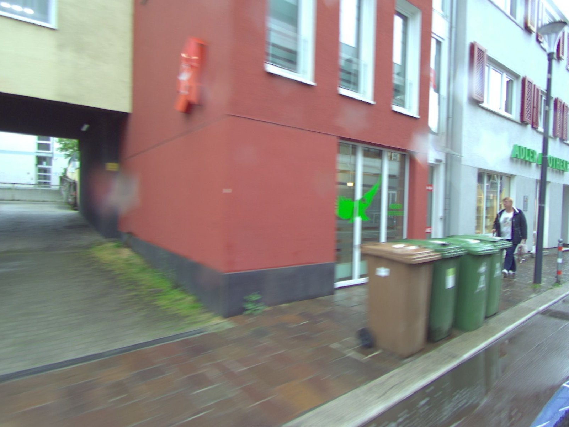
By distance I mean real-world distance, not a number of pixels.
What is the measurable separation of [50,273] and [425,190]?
722 cm

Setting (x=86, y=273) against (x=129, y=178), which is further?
(x=129, y=178)

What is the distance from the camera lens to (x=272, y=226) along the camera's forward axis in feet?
16.1

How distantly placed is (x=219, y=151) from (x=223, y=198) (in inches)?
24.2

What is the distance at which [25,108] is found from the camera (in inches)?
441

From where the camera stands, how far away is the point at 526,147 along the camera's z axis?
9.91m

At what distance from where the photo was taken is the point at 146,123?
25.7 feet

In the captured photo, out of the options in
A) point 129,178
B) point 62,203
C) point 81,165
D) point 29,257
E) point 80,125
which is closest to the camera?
point 29,257

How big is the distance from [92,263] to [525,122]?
1180cm

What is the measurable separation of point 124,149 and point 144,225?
3.05 m

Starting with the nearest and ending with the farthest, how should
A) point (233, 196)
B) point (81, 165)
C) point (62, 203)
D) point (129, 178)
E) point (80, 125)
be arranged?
point (233, 196) < point (129, 178) < point (80, 125) < point (81, 165) < point (62, 203)

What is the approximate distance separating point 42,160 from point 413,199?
143 feet

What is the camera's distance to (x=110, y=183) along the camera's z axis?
1039cm

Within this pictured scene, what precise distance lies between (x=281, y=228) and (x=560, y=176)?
1217 centimetres

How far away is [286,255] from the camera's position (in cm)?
507

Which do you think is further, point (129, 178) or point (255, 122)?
point (129, 178)

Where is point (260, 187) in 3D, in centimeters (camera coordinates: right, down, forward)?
(-32, -34, 476)

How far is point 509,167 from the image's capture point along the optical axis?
9572mm

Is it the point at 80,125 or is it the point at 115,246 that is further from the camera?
the point at 80,125

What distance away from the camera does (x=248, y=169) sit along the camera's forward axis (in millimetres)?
4644

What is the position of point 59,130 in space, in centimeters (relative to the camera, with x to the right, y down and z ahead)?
(-925, -328, 1465)

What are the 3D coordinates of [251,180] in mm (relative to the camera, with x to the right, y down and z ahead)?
(-437, -422, 4688)

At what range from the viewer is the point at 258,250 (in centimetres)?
477
